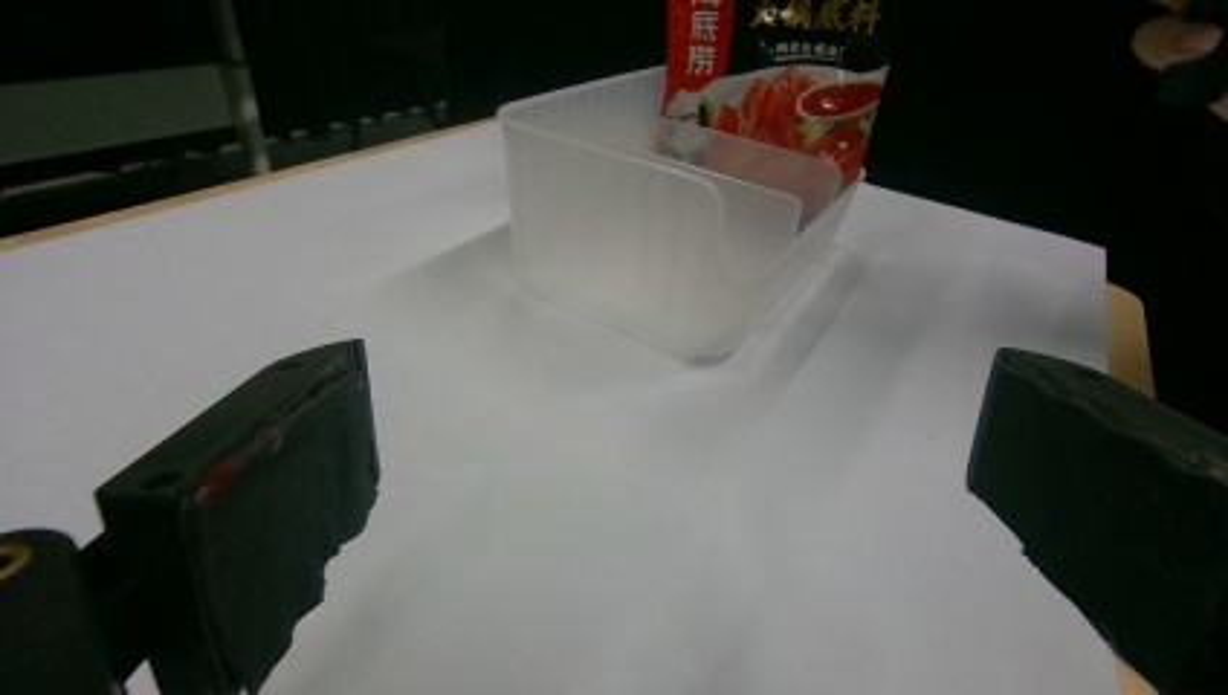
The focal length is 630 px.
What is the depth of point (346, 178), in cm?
44.8
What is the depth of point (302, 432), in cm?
7.2
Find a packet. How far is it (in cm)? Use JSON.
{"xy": [774, 62], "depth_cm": 39.5}
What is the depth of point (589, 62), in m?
1.360
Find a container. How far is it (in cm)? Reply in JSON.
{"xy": [661, 247], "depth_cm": 27.7}
